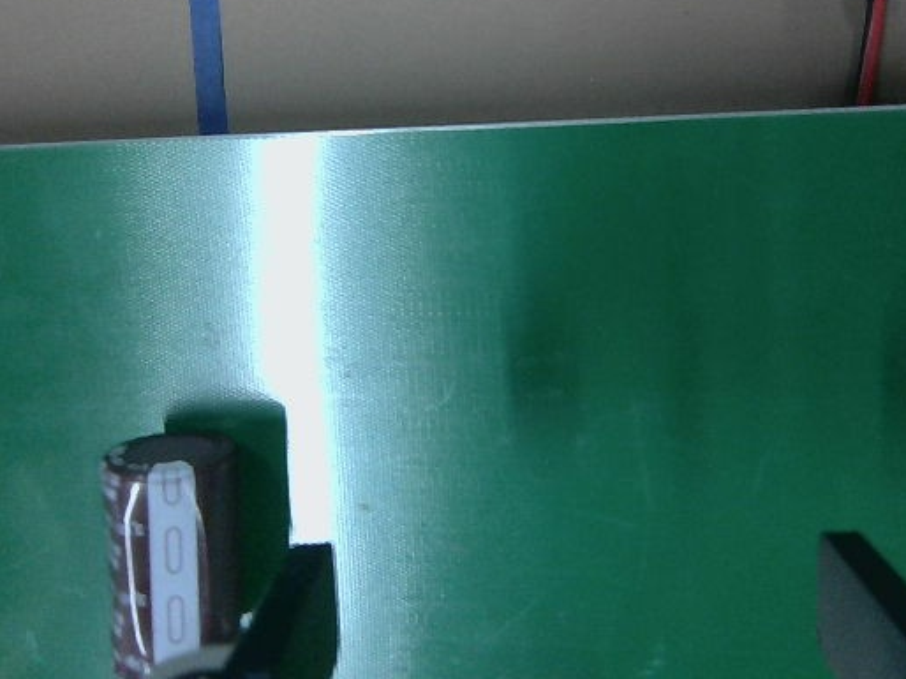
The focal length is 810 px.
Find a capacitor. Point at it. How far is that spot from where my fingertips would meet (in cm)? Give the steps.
Where the fingertips would meet: at (571, 557), depth ≈ 16.0 cm
Capacitor: at (166, 484), depth ≈ 19.2 cm
Forward = object depth - fingertip depth = 19.2 - 16.0 = 3.2 cm
Right of the fingertips ≈ -9.3 cm
Down from the fingertips ≈ -0.5 cm
Distance = √(forward² + right² + down²) = √(3.2² + (-9.3)² + (-0.5)²) = 9.8 cm
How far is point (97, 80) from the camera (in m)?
0.27
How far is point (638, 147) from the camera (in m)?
0.18
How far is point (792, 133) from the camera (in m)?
0.18
